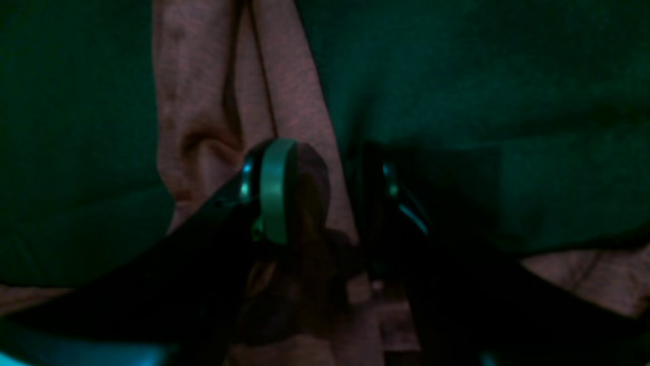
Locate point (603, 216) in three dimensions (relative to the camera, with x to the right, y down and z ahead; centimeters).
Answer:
(10.1, 1.2, 10.0)

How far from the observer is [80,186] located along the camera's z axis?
0.523 ft

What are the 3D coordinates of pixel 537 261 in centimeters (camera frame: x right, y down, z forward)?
(8.1, 3.0, 10.5)

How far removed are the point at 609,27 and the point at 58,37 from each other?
0.239 metres

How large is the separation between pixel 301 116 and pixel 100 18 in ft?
0.384

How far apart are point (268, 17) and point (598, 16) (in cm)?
11.3

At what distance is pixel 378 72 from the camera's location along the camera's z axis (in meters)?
0.108

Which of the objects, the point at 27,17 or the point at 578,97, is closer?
the point at 578,97

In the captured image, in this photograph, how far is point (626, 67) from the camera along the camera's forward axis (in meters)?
0.090

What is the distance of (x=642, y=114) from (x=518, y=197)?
0.046 meters

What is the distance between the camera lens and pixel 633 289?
0.306ft

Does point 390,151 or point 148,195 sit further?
point 148,195

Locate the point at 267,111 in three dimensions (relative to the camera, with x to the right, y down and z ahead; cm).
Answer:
(-2.3, -2.9, 11.2)

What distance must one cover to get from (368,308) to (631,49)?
0.127 meters

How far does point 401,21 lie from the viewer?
0.103 metres

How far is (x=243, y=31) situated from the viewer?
0.109 meters

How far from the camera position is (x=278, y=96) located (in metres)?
0.108

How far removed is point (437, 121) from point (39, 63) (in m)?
0.208

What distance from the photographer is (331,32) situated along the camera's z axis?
108mm

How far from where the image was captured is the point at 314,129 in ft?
0.350

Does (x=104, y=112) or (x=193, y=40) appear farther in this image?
(x=104, y=112)
